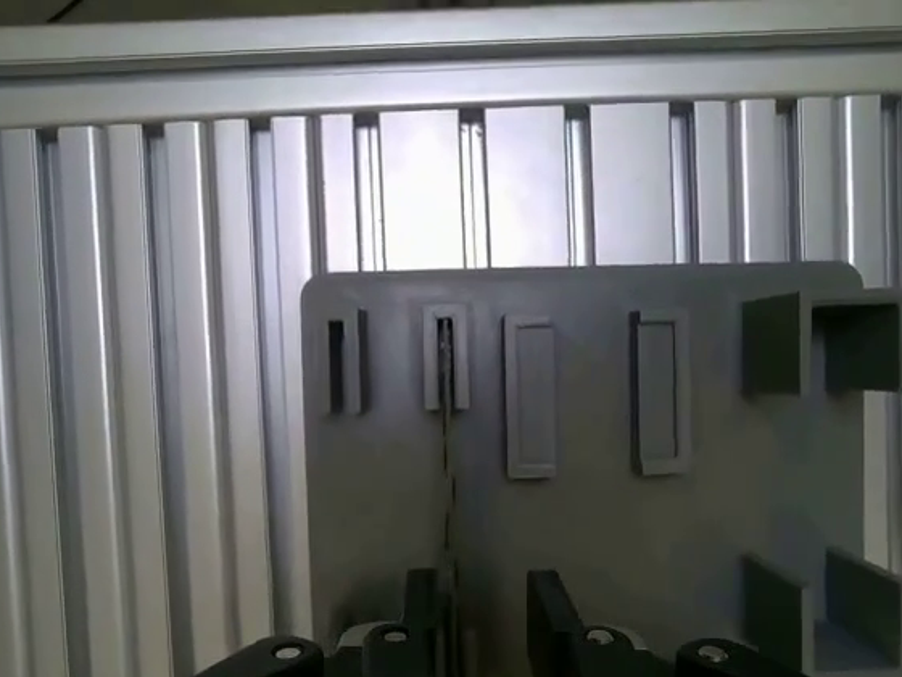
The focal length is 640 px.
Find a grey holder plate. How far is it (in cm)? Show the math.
Pixel: (656, 444)
Edges: (310, 516), (862, 500)
Size in the image = √((862 - 310)² + (516 - 500)²) = 552 px
Actual size ≈ 20.6 cm
Depth = focal length × actual size / size in the image = 640 × 20.6 / 552 = 23.9 cm
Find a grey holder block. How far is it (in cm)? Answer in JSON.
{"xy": [867, 329], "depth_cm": 21.0}
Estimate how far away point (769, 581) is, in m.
0.216
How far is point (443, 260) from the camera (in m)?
0.237
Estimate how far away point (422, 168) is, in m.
0.237
